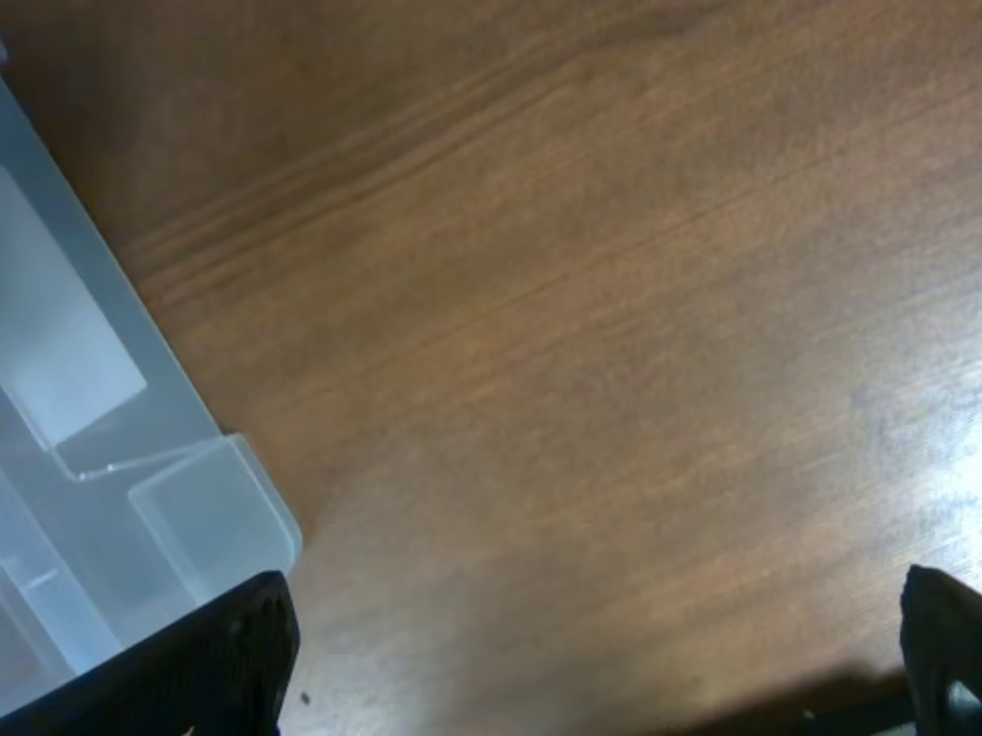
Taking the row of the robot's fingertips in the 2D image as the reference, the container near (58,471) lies above it.
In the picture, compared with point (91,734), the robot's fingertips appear higher.
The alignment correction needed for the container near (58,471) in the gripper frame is 276 millimetres left and 122 millimetres down.
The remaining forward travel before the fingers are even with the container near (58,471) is 216 millimetres.
